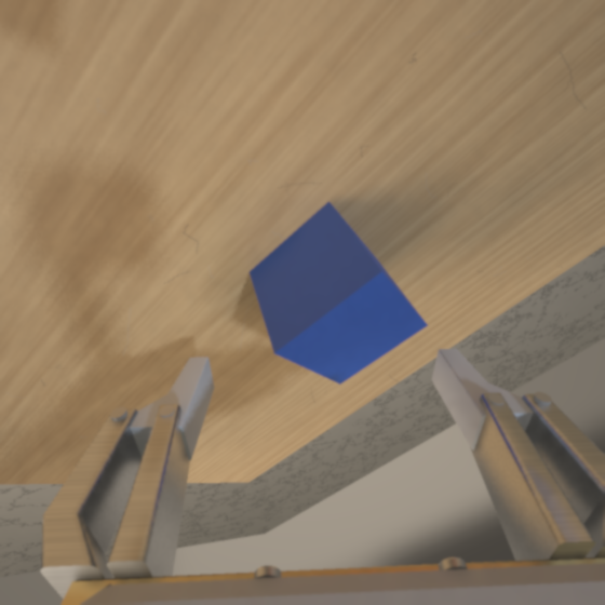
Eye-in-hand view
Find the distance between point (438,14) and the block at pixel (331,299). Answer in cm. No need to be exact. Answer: 9
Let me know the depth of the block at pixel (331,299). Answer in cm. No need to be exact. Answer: 10
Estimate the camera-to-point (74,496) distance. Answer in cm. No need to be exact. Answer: 8
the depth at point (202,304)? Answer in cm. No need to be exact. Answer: 14
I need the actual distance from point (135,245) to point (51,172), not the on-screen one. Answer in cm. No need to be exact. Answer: 3
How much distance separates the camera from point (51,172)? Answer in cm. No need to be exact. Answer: 9
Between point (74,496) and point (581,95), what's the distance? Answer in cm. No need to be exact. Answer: 22
